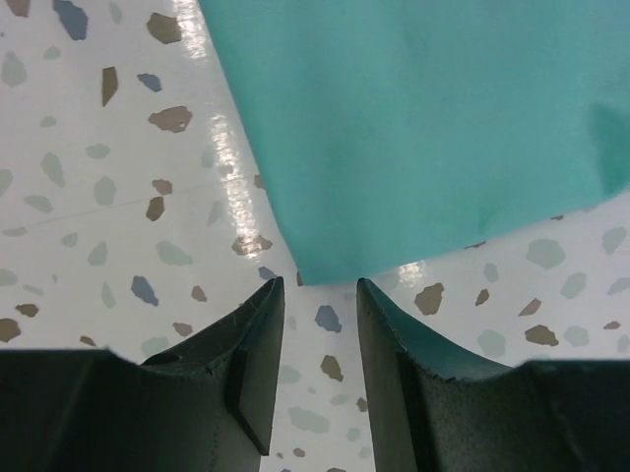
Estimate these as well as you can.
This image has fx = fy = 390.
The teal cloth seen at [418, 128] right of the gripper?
yes
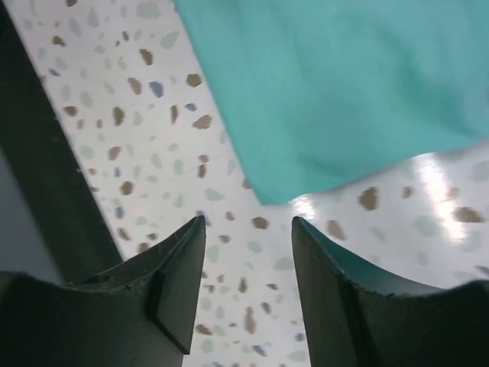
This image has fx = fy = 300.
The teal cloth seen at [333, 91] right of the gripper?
yes
